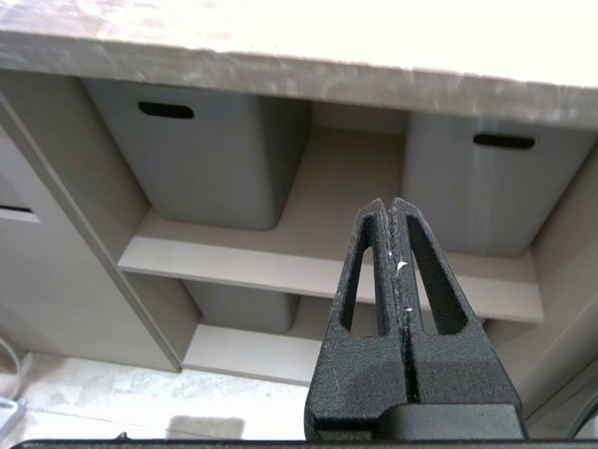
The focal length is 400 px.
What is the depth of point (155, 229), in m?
0.730
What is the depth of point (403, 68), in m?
0.309
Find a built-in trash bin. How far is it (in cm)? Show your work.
Pixel: (490, 170)
Endpoints: (403, 177), (560, 195)
Span in pixels = √((560 - 403)² + (195 - 177)²) = 158 px
Actual span ≈ 22.6 cm
Depth = focal length × actual span / span in pixels = 400 × 22.6 / 158 = 57.2 cm
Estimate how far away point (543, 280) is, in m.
0.656
